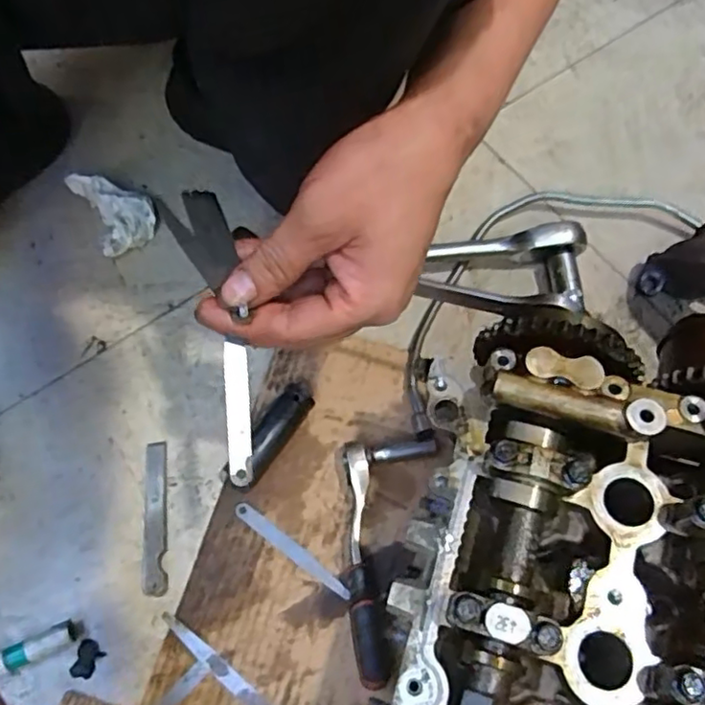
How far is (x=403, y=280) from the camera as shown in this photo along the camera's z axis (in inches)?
10.97

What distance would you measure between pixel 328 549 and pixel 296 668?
2.94 inches

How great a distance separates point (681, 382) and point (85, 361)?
41.2 cm

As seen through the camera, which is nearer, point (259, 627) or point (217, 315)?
point (217, 315)

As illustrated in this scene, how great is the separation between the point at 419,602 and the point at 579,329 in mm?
154

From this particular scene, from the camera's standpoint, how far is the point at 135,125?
1.909 feet

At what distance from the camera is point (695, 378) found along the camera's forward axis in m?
0.31

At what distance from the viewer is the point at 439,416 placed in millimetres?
341

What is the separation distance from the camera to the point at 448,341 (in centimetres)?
48.3

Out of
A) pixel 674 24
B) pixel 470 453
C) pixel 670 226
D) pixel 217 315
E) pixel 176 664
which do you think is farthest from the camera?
pixel 674 24

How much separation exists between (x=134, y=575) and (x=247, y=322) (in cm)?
24.0

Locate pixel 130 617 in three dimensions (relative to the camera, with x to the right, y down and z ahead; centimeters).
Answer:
(-14.7, 17.6, 41.7)

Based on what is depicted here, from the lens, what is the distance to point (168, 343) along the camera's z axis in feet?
1.62

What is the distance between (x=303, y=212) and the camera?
26.6cm

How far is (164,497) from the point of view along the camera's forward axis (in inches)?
17.65

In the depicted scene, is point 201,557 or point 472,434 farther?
point 201,557

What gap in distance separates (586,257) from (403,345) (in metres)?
0.17

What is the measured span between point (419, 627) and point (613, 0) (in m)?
0.64

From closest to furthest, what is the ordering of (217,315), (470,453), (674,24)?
(217,315) → (470,453) → (674,24)

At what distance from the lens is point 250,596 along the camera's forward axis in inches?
16.49

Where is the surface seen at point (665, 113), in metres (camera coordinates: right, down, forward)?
(0.282, -0.215, 0.567)

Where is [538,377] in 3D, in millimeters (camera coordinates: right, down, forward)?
(91, 12, 308)
